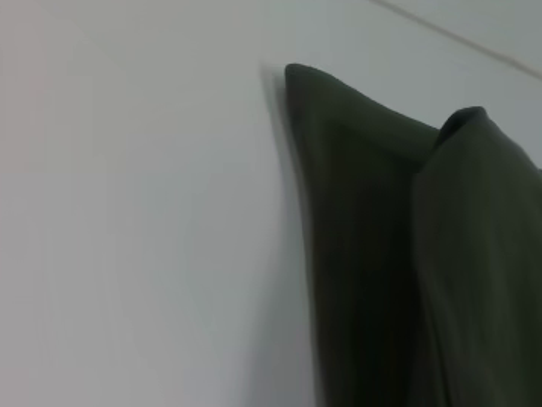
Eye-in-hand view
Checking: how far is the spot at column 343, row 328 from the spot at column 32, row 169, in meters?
Estimated: 0.091 m.

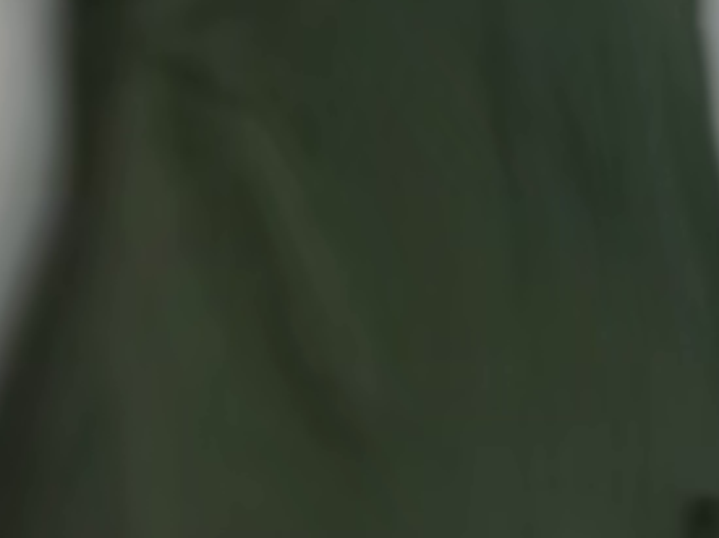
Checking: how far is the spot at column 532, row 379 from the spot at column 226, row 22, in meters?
Estimated: 0.163 m.

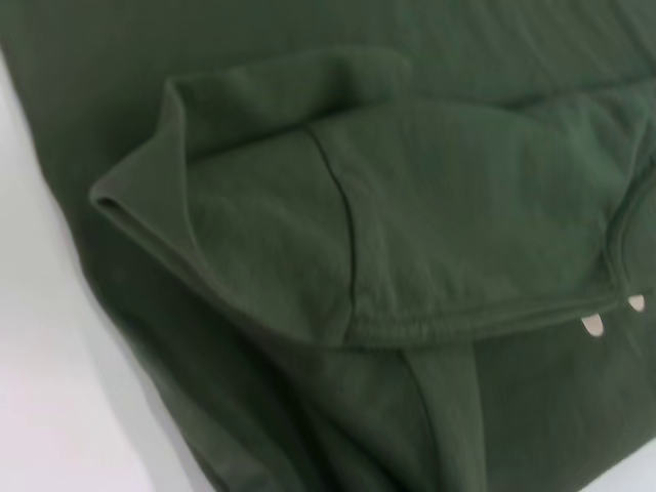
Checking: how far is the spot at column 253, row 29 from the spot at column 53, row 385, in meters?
Estimated: 0.160 m.

